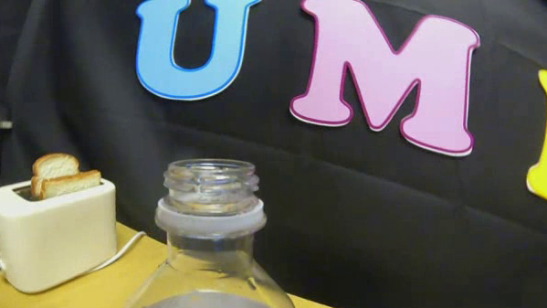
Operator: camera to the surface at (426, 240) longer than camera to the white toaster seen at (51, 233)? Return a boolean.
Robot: True
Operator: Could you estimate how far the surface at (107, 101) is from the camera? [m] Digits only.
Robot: 0.667
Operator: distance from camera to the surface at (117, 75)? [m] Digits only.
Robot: 0.660
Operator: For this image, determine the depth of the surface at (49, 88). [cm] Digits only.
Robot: 74.3
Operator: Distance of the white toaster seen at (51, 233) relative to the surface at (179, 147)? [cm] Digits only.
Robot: 34.9
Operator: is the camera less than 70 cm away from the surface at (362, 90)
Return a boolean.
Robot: True
